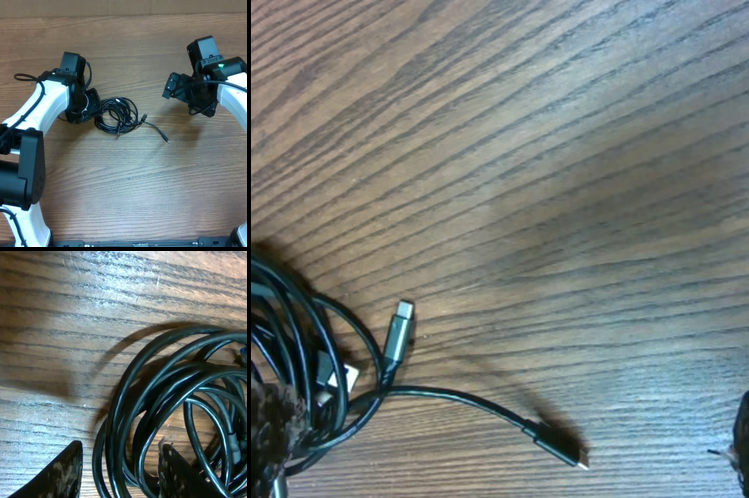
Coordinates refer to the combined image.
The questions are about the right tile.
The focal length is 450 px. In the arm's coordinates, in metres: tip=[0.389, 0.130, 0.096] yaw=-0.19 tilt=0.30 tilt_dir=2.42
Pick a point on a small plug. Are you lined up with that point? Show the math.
Small plug: pixel (558, 448)
Going straight down, the gripper lands at: (583, 263)
Gap right in the image ≈ -0.006 m
Gap up in the image ≈ -0.091 m
Image right, in the arm's axes = (cos(yaw), sin(yaw)) = (cos(-0.19), sin(-0.19)) = (0.982, -0.189)
Image up, in the arm's axes = (-sin(yaw), cos(yaw)) = (0.189, 0.982)
Move = gap right × image right + gap up × image up = -0.006 × (0.982, -0.189) + (-0.091) × (0.189, 0.982) = (-0.023, -0.088) m
Goal = tip + move = (0.389, 0.130) + (-0.023, -0.088) = (0.366, 0.042) m
Distance to move = √((-0.023)² + (-0.088)²) = 0.091 m
Lined up (within 0.02 m)? 0.091 ≥ 0.02, so no
